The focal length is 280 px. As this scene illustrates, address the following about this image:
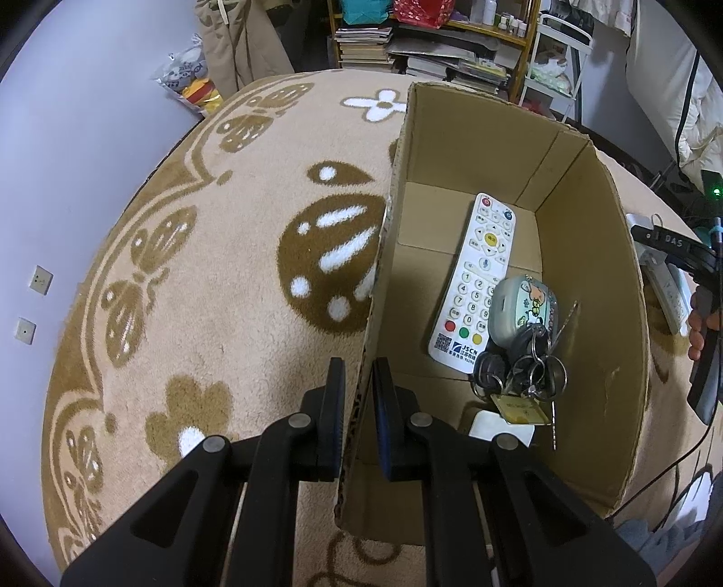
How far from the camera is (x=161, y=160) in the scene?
846 millimetres

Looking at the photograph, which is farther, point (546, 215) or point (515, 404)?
point (546, 215)

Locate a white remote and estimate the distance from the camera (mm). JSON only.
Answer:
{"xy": [475, 280], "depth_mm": 189}

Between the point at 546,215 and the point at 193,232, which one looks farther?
the point at 193,232

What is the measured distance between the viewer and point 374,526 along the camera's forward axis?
14.8cm

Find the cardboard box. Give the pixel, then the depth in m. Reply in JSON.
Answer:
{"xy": [588, 316], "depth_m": 0.137}

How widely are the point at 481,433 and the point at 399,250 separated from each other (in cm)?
15.0

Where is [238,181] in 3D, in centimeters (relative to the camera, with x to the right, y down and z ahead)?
(-13.0, -12.4, 26.9)

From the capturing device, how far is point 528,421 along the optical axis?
0.139 metres

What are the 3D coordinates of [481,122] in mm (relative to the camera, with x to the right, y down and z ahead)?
(88, -124, 157)

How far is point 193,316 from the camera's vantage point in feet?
0.709

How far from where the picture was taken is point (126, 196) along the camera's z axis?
30.07 inches

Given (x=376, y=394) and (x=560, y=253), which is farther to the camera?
(x=560, y=253)

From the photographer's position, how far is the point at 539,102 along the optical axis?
2.475ft

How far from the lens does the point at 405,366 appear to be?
19.1 centimetres

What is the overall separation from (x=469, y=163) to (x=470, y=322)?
0.427 ft

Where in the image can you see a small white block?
(499, 429)

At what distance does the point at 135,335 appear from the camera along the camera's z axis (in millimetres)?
216

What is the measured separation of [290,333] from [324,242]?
0.258 feet

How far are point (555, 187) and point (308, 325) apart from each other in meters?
0.243
